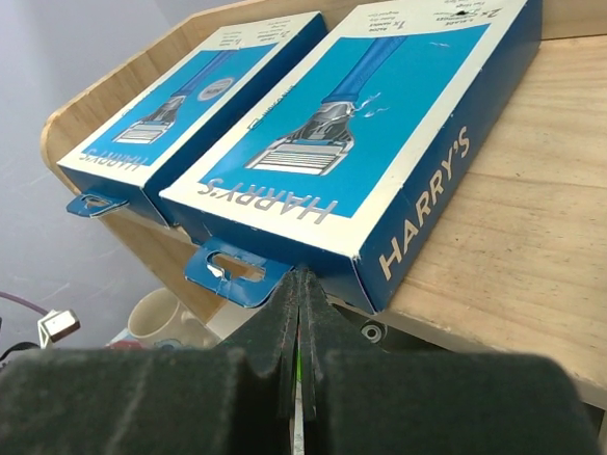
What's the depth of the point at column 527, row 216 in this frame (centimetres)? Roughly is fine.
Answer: 15 centimetres
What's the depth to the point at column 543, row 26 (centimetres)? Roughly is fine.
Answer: 22 centimetres
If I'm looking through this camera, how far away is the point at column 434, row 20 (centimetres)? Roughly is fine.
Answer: 21 centimetres
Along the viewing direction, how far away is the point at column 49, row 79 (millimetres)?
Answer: 657 millimetres
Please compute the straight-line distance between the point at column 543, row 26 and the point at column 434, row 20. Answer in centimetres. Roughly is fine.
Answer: 6 centimetres
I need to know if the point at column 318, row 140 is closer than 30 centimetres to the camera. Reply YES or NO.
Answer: YES
